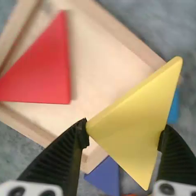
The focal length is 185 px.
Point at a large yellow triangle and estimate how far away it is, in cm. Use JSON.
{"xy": [135, 123], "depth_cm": 11.6}
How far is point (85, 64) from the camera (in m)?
0.14
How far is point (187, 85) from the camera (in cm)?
15.4
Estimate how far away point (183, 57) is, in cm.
14.6
